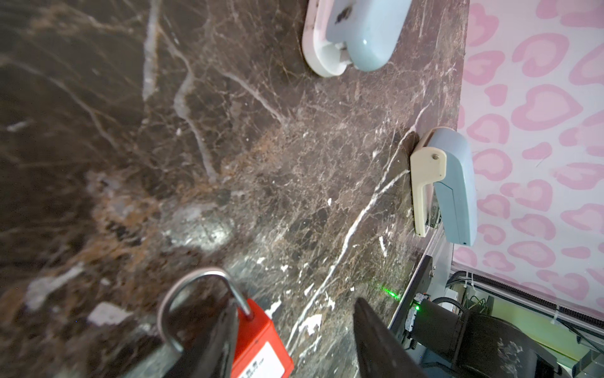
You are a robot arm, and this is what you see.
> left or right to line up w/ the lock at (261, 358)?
left
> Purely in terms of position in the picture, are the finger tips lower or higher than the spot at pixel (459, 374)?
higher
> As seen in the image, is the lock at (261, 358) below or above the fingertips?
below
